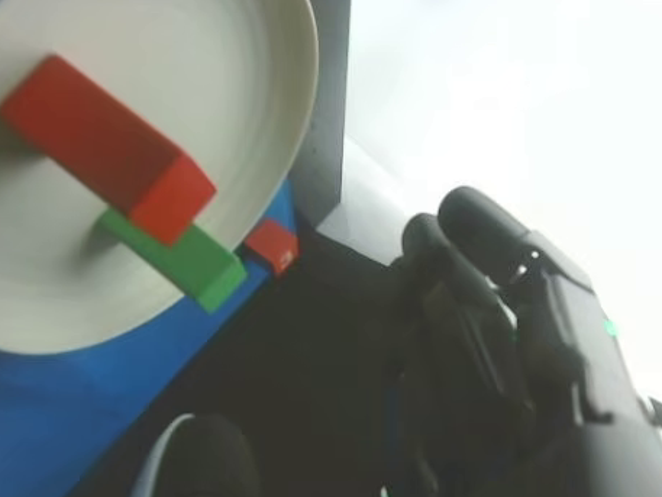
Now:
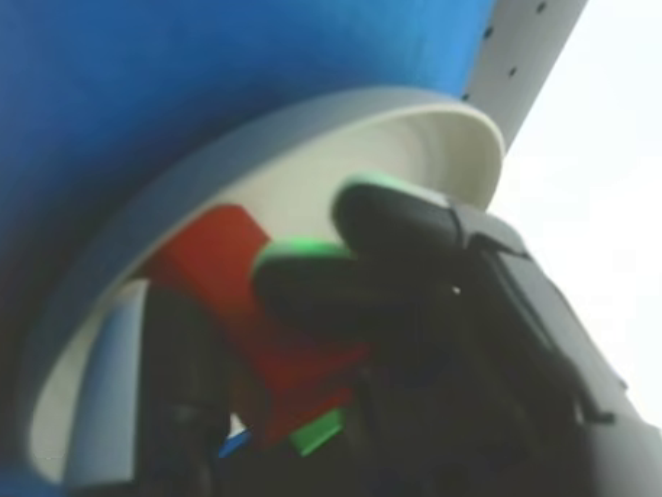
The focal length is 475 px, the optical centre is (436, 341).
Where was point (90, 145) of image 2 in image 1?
out of view
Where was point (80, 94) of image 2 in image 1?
out of view
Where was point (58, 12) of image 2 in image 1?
out of view
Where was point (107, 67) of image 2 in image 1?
out of view
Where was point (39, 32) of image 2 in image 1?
out of view
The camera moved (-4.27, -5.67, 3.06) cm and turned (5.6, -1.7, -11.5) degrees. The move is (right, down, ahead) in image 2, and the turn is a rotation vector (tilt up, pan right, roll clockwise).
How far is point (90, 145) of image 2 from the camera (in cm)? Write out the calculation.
Same point in image 1: out of view, so can't triangulate
Estimated depth: about 8.8 cm
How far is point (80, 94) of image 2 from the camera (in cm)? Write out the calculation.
Same point in image 1: out of view, so can't triangulate
Estimated depth: about 7.9 cm
